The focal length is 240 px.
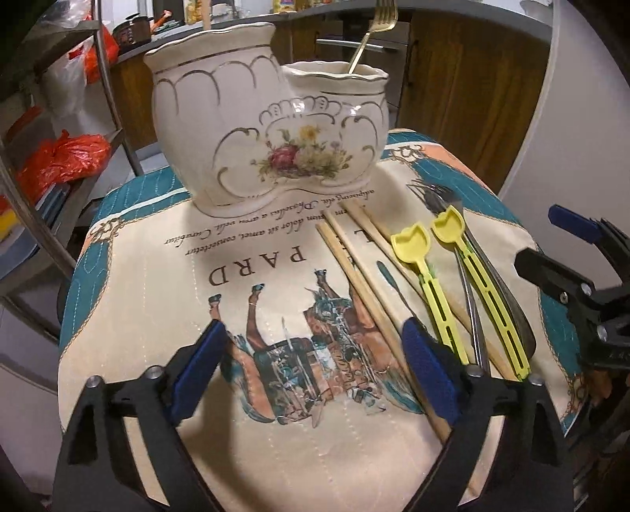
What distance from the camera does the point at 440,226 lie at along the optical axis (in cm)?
16.3

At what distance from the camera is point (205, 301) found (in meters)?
0.13

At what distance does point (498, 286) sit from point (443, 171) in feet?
0.47

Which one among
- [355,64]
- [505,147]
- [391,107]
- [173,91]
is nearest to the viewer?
[173,91]

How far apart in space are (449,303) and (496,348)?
46mm

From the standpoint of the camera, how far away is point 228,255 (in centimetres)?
15.1

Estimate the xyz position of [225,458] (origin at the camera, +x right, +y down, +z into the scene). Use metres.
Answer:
(-0.040, 0.094, 0.079)

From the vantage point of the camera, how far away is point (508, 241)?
0.16 m

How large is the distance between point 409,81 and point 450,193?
0.55 meters

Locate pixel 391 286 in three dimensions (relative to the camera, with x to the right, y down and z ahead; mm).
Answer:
(47, 17, 139)

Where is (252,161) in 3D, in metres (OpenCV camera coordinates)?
(-0.036, -0.060, 0.138)

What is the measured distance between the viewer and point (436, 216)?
0.18 meters

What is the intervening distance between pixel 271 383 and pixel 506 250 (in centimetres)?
20.2

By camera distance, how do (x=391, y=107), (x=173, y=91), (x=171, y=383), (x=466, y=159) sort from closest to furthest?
1. (x=171, y=383)
2. (x=173, y=91)
3. (x=466, y=159)
4. (x=391, y=107)

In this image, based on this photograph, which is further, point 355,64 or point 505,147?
point 505,147

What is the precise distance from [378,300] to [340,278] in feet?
0.09

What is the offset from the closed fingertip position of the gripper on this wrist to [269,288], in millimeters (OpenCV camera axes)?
(-24, -18, 7)

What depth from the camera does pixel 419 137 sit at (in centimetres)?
26.5

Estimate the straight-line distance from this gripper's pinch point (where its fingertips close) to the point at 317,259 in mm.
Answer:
40

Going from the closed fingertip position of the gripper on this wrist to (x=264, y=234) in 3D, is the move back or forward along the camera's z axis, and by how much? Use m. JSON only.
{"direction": "forward", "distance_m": 0.033}

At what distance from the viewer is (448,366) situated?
7.0 cm

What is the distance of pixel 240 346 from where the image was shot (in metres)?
0.12

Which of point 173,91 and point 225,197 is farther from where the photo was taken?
point 225,197

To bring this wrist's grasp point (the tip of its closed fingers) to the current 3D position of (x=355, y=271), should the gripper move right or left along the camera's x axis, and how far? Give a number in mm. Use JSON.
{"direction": "right", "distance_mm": 27}

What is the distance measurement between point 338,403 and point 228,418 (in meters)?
0.05

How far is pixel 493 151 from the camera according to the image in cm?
35.4
